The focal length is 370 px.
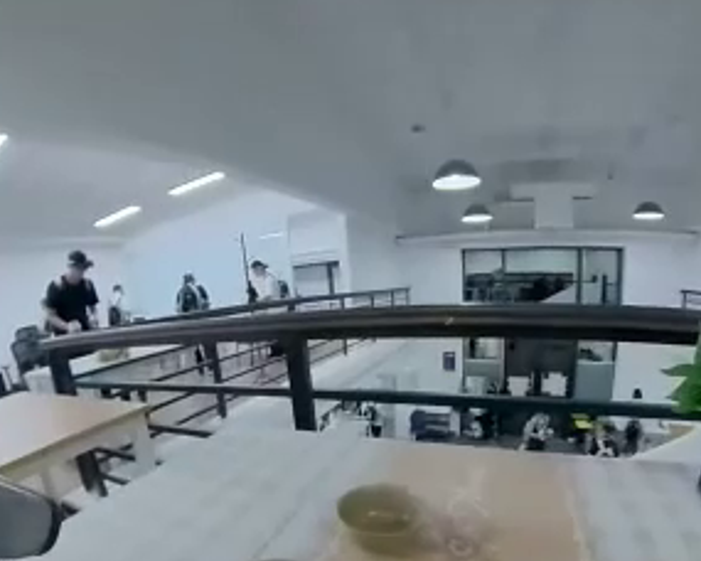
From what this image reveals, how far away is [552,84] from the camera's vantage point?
3892mm

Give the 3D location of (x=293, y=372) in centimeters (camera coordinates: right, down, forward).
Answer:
(-16.9, 26.9, 107.9)

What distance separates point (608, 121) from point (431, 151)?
2.31 meters

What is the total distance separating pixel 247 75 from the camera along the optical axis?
2950mm

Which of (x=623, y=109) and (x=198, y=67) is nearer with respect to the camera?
(x=198, y=67)

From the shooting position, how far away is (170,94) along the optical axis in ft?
8.28

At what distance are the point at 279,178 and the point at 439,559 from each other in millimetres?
4069

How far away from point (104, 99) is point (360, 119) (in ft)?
9.55

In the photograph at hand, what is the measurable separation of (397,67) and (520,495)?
4.01 meters

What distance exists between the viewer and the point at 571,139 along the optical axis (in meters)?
4.80

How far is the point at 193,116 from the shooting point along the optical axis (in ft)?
9.14

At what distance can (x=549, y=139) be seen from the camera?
192.43 inches

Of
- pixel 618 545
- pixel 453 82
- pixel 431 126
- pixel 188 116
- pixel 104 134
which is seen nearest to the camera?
pixel 618 545

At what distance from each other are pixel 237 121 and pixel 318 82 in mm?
952

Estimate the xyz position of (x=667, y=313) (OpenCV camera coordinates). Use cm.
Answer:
(71.9, 2.5, 72.4)

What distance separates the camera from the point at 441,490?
1.707 feet

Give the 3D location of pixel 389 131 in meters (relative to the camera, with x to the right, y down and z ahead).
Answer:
(0.484, -1.858, 4.773)

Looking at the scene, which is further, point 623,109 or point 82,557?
point 623,109

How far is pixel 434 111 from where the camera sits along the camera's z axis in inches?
174.25

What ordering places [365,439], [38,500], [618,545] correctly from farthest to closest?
[365,439] > [618,545] > [38,500]

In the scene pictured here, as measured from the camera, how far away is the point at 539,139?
4.92 metres

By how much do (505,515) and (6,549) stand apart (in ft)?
1.81

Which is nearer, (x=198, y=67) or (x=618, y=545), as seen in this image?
(x=618, y=545)
